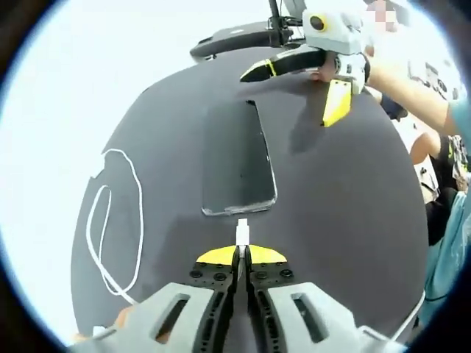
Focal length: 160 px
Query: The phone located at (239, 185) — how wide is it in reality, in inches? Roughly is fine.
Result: 3 inches
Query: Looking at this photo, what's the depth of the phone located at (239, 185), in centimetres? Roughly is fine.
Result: 16 centimetres
